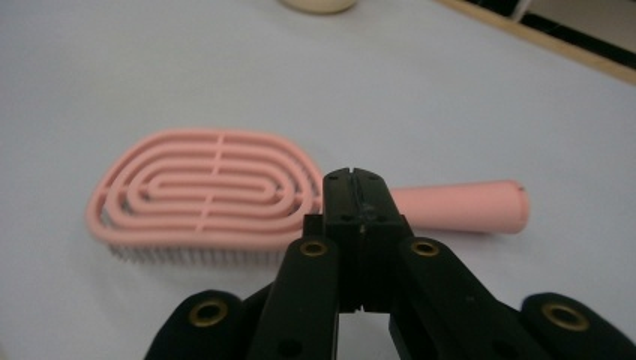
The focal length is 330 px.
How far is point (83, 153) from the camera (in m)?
0.205
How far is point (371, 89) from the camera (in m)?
0.282
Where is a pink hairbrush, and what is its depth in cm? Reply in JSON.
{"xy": [209, 189], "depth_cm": 16.1}
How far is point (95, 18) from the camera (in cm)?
30.8
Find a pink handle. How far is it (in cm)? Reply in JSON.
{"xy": [477, 206], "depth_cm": 17.3}
